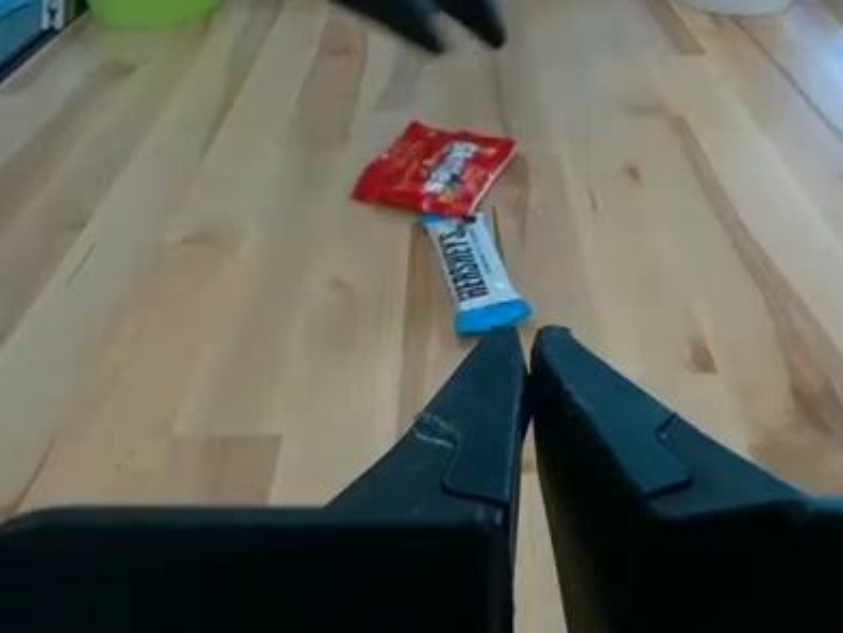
For alignment with the red candy, the direction of travel is left.
The fingertips would draw even with the red candy after a forward move of 31 centimeters.
